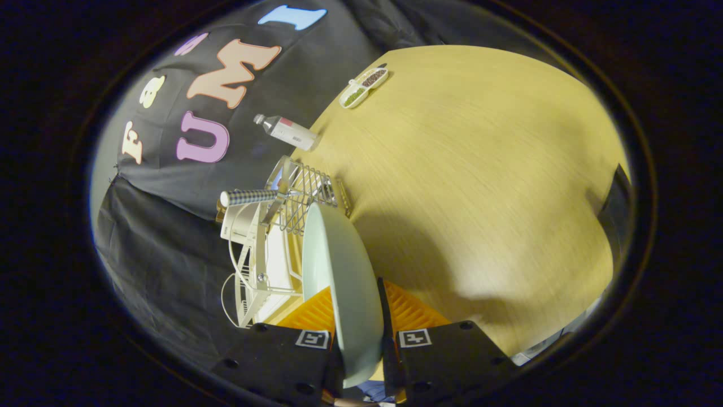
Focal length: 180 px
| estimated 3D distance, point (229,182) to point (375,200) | 90.7 centimetres |
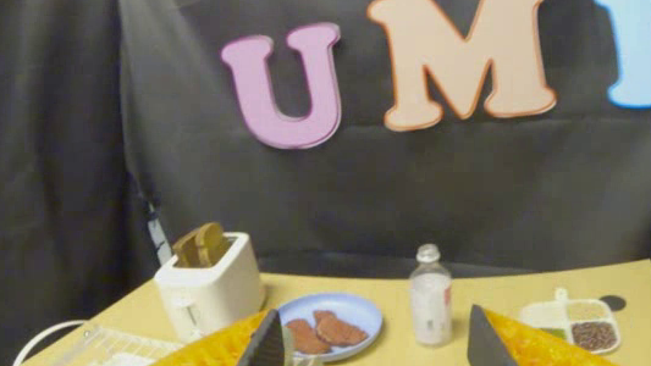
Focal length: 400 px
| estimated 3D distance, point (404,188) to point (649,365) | 62.6 centimetres |
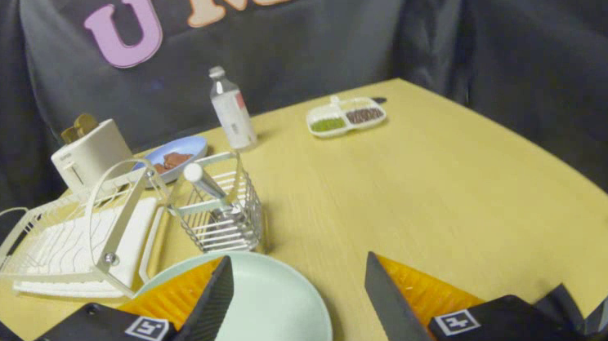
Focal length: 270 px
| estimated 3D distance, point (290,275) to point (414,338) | 16.4 centimetres |
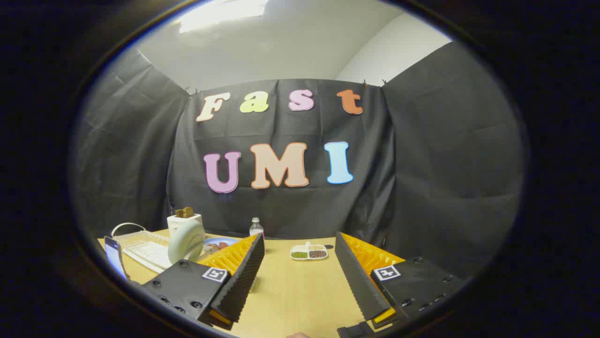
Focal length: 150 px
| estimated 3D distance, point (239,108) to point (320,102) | 60.7 centimetres |
